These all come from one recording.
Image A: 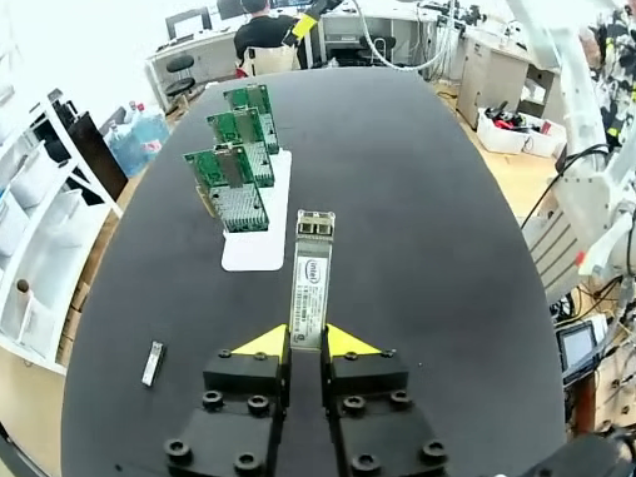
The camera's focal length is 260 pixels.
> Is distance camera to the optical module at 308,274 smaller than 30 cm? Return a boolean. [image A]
True
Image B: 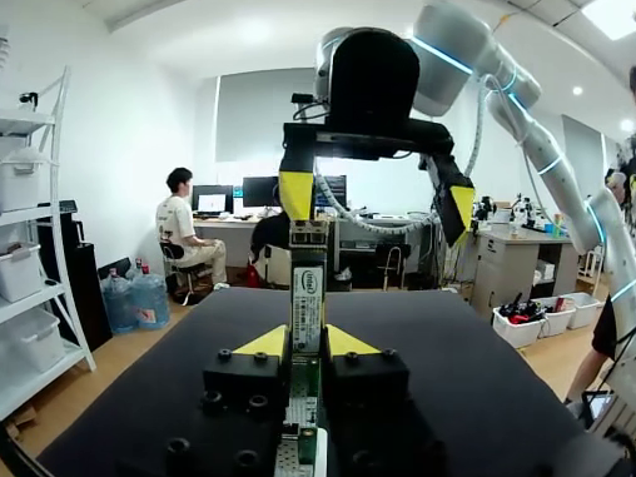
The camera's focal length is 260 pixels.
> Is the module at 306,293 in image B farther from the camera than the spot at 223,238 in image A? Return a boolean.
False
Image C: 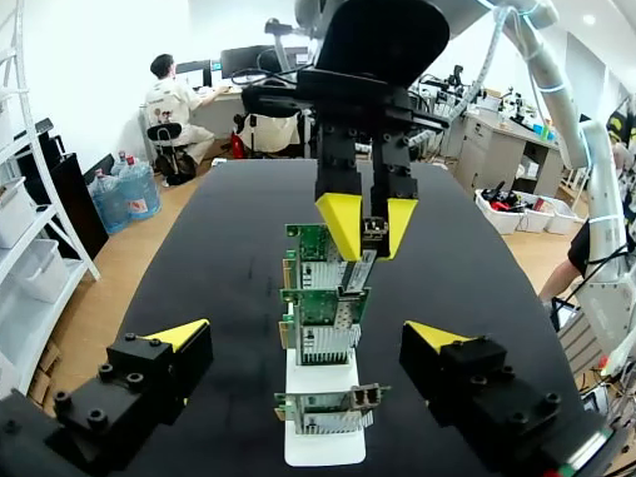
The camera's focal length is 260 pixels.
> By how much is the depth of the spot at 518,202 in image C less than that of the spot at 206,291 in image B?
65.1 cm
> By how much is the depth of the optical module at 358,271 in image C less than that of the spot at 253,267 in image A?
15.0 cm
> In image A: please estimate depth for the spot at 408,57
224.1 cm
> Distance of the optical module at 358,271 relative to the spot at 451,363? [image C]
10.2 cm
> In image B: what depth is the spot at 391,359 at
9.8 cm
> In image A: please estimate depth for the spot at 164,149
51.1 cm
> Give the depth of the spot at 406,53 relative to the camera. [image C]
12.8 cm
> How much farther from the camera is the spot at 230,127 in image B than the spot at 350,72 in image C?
278.6 cm
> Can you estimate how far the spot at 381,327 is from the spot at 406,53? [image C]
30.5 cm
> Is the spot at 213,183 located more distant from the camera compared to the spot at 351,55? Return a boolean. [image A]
False
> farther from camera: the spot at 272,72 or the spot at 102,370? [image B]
The spot at 272,72
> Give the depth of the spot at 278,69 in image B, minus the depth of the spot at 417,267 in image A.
246.5 cm
